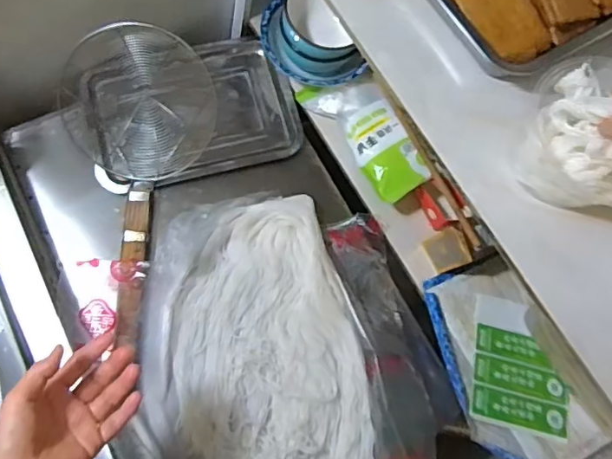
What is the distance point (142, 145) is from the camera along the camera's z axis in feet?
2.369

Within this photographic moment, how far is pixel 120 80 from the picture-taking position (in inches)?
27.71

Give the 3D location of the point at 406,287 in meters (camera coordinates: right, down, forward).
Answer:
(0.130, 0.076, 0.762)

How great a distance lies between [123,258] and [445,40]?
1.530ft

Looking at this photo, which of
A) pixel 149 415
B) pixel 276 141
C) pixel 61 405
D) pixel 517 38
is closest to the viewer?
pixel 61 405

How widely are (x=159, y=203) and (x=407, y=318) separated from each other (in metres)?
0.370

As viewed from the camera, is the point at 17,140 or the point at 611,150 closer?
the point at 611,150

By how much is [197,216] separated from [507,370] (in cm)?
43.5

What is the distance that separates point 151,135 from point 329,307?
0.339m

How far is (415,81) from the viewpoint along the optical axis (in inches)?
24.56

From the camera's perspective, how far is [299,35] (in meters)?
0.735

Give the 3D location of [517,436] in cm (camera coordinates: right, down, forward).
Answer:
(24.5, 24.4, 71.1)

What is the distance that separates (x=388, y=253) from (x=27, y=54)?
54.1 cm

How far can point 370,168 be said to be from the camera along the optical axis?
0.743 meters

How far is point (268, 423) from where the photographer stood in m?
0.673

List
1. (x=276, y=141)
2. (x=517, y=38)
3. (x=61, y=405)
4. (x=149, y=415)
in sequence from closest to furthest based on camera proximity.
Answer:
1. (x=61, y=405)
2. (x=517, y=38)
3. (x=149, y=415)
4. (x=276, y=141)

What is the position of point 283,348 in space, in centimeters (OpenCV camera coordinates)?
(-3.2, 15.2, 70.4)

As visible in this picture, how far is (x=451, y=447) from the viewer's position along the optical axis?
0.946m

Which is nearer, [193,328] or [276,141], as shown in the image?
[193,328]

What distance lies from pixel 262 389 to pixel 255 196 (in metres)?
0.253

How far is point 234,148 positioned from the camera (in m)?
0.747

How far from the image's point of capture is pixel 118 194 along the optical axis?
70.9 cm
